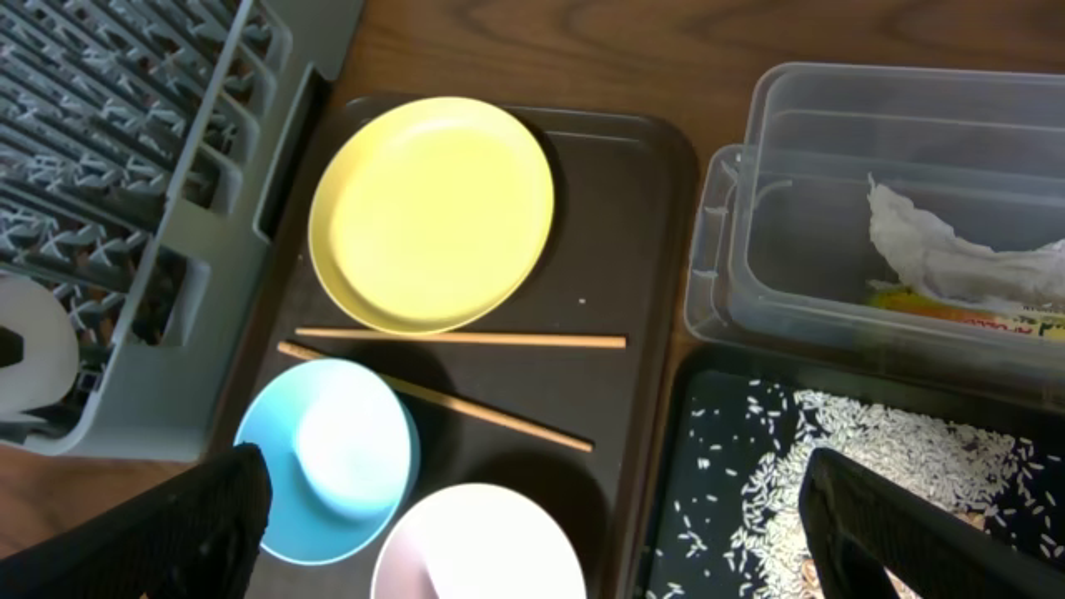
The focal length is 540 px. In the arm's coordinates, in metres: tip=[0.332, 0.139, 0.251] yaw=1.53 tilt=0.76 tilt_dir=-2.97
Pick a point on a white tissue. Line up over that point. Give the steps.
White tissue: pixel (956, 272)
Going straight down, the gripper lands at: (612, 478)
Error right in the picture ≈ 0.201 m
Error up in the picture ≈ 0.112 m
Picture right, in the arm's axes = (cos(yaw), sin(yaw)) = (cos(1.53), sin(1.53)) = (0.041, 0.999)
Picture up, in the arm's axes = (-sin(yaw), cos(yaw)) = (-0.999, 0.041)
Move = error right × picture right + error up × picture up = 0.201 × (0.041, 0.999) + 0.112 × (-0.999, 0.041) = (-0.104, 0.205) m
Goal = tip + move = (0.332, 0.139) + (-0.104, 0.205) = (0.228, 0.344) m
Distance to move = √((-0.104)² + 0.205²) = 0.230 m
Lined up before moving (within 0.02 m)? 0.230 ≥ 0.02, so no
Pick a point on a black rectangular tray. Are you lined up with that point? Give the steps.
Black rectangular tray: pixel (601, 285)
Going straight down, the gripper lands at: (612, 478)
Error right in the picture ≈ -0.002 m
Error up in the picture ≈ 0.126 m
Picture right, in the arm's axes = (cos(yaw), sin(yaw)) = (cos(1.53), sin(1.53)) = (0.041, 0.999)
Picture up, in the arm's axes = (-sin(yaw), cos(yaw)) = (-0.999, 0.041)
Move = error right × picture right + error up × picture up = -0.002 × (0.041, 0.999) + 0.126 × (-0.999, 0.041) = (-0.126, 0.003) m
Goal = tip + move = (0.332, 0.139) + (-0.126, 0.003) = (0.206, 0.142) m
Distance to move = √((-0.126)² + 0.003²) = 0.126 m
Lined up (within 0.02 m)? 0.126 ≥ 0.02, so no
